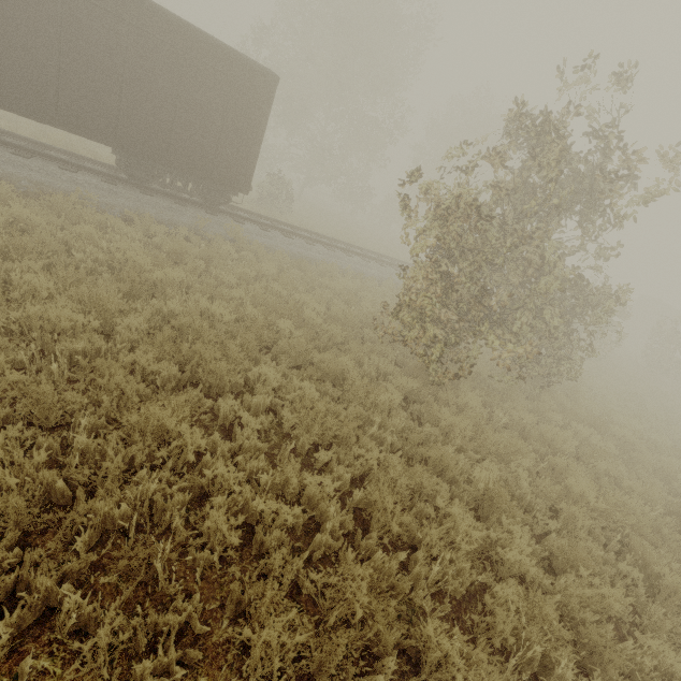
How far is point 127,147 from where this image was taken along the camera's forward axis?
10.1 m

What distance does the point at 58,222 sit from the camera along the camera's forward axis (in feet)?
25.3

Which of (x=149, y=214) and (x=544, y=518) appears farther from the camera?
(x=149, y=214)

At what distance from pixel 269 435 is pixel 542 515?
486 cm

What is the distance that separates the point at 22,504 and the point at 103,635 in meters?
1.29

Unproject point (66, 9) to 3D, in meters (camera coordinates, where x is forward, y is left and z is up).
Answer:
(8.28, 6.59, 7.95)

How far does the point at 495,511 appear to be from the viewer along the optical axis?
494cm

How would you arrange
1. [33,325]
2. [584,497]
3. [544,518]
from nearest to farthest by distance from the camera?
[33,325]
[544,518]
[584,497]

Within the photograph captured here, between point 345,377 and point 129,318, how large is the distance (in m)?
3.93

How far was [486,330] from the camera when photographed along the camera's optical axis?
25.8ft

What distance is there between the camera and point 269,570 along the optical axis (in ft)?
11.1

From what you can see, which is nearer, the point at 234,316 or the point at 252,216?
the point at 234,316

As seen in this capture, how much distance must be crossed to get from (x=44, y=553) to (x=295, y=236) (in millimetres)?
13487

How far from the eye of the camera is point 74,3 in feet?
27.2

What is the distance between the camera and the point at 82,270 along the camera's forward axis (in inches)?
248

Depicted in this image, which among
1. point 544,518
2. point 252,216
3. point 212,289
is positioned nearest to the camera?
point 544,518

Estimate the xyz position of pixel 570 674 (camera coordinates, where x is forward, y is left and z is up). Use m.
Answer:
(3.31, -2.23, -3.23)

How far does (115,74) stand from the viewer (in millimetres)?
9222

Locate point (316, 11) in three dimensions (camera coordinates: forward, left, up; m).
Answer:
(24.01, 1.68, 22.90)

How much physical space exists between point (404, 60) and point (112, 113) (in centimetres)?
2474

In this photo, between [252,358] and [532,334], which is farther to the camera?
[532,334]

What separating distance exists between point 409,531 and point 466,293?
509 cm

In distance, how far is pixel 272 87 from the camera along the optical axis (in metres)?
10.8
